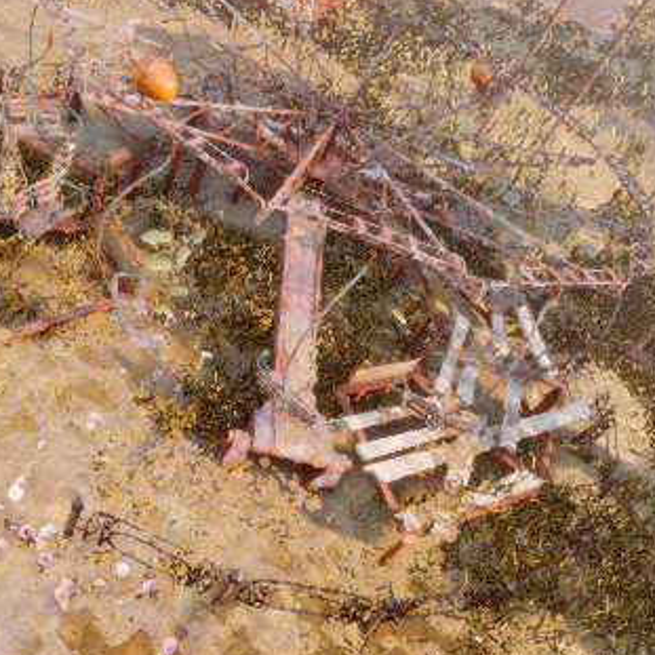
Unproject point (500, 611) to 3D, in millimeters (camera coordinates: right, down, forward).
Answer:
(2299, 3977, 9561)

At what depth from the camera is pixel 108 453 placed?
27.8ft

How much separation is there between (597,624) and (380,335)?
6614 millimetres

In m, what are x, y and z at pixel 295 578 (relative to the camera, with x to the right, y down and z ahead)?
(-0.44, 3.30, 8.56)

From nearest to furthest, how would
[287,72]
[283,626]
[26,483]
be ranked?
[26,483], [283,626], [287,72]

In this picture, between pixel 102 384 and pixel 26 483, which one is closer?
pixel 26 483

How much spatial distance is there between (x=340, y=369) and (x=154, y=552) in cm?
540

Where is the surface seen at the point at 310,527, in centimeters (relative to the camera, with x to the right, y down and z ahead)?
(-28, 284, 934)

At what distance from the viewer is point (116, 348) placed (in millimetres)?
10195

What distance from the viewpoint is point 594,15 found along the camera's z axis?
138 feet

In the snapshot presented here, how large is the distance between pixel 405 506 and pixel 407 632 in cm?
200

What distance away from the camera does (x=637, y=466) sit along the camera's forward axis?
1526 centimetres

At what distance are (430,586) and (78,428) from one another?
5.34 m

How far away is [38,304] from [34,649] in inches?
211

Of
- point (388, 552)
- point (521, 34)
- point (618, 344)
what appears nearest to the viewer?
point (388, 552)

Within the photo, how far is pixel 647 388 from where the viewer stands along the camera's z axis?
1714cm

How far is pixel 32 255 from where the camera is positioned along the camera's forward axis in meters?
10.4

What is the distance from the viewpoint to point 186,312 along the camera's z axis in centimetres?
1101

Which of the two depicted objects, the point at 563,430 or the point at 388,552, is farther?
the point at 563,430

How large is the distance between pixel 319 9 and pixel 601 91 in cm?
1223

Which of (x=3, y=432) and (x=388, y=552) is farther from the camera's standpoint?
(x=388, y=552)

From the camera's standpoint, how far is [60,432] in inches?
334

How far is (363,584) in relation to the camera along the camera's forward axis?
356 inches
